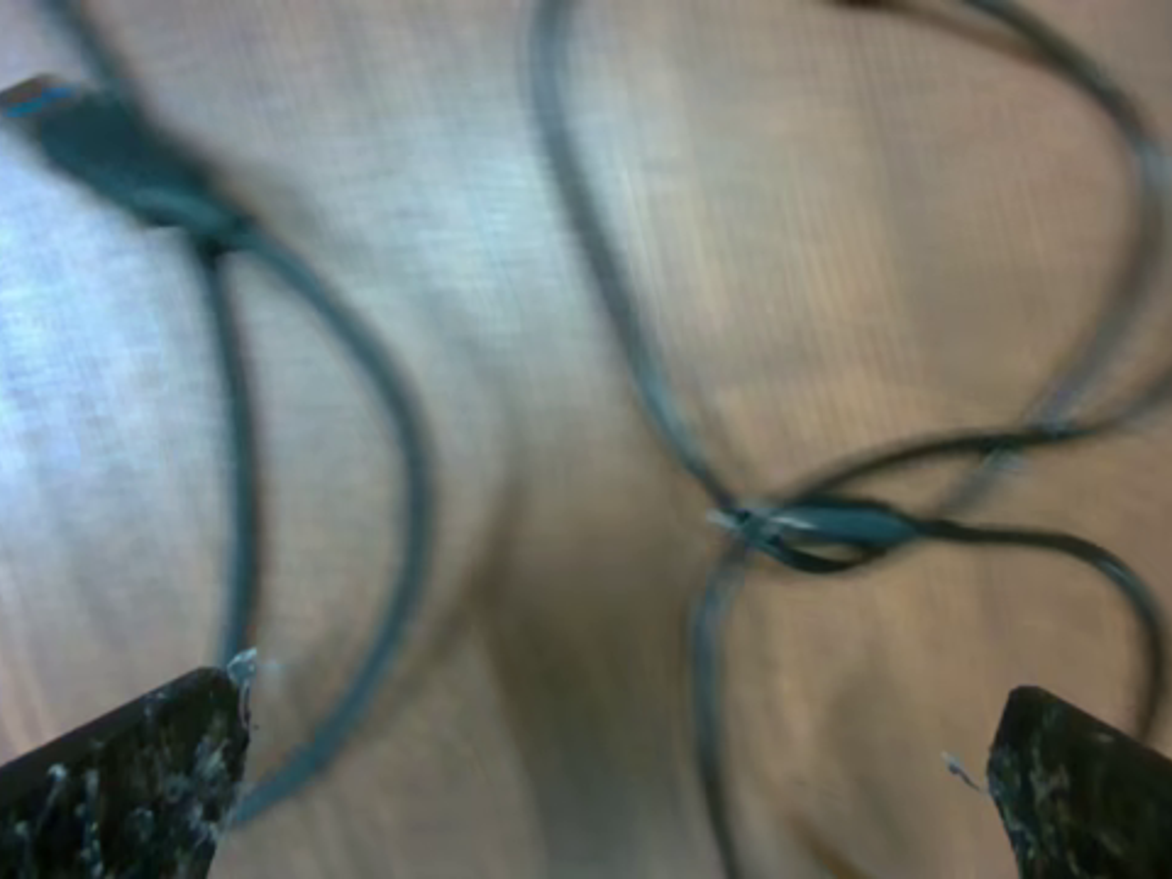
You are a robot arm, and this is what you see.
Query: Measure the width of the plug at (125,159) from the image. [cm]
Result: roughly 1.6 centimetres
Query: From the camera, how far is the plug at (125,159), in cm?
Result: roughly 13.6 centimetres
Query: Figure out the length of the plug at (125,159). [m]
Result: roughly 0.043 metres
